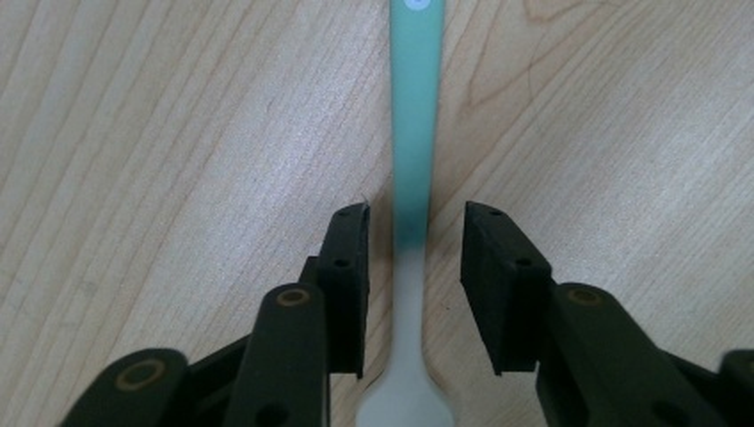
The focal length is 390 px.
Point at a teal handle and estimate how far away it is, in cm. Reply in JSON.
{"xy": [409, 155], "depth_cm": 11.0}
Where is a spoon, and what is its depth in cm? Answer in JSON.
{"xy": [404, 401], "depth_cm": 12.5}
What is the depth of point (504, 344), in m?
0.075
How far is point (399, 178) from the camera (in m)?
0.112
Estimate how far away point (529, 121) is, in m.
0.111
